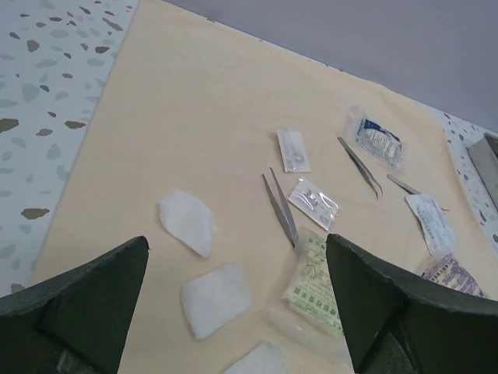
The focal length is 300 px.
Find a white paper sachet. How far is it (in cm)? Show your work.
Position in the image: (187, 218)
Edge pixels: (162, 201), (213, 237)
Size in pixels = sqrt((213 - 162)**2 + (237 - 201)**2) = 62 px
Physical size ~ 6.2 cm
Depth = focal length * physical size / size in pixels = 300 * 6.2 / 62 = 30.0 cm
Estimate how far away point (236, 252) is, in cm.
31.2
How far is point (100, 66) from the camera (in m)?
0.370
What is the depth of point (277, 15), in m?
0.537
